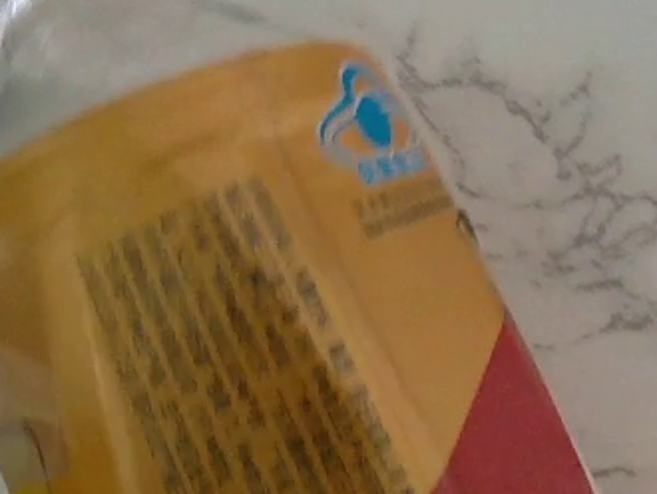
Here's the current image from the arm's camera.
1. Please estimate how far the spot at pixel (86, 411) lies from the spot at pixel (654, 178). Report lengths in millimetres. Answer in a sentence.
The estimated distance from the spot at pixel (654, 178) to the spot at pixel (86, 411) is 89 mm.
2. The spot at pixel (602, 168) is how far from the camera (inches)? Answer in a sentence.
The estimated depth of the spot at pixel (602, 168) from the camera is 4.7 in.
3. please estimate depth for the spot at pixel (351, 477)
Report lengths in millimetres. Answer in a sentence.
Looking through the camera, the spot at pixel (351, 477) is about 67 mm away.
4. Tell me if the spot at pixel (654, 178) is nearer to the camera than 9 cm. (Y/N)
N
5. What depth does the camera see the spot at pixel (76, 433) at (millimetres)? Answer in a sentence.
In camera coordinates, the spot at pixel (76, 433) has a depth of 70 mm.
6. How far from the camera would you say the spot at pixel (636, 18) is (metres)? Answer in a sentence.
Along the camera's viewing axis, the spot at pixel (636, 18) is 0.118 m out.
